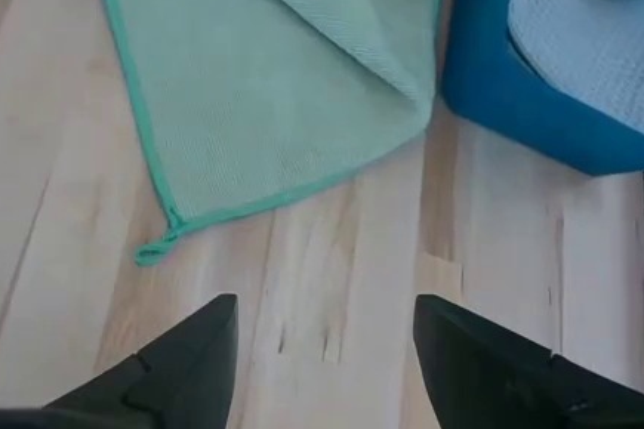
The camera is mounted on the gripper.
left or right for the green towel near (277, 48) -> In the photo, the green towel near (277, 48) is found to the left of the gripper.
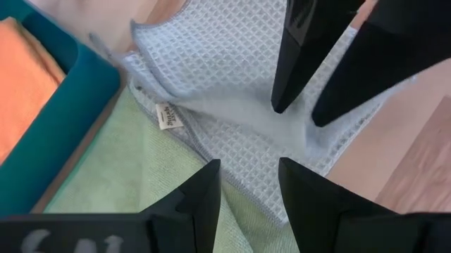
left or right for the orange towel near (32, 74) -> In the photo, the orange towel near (32, 74) is found to the left of the gripper.
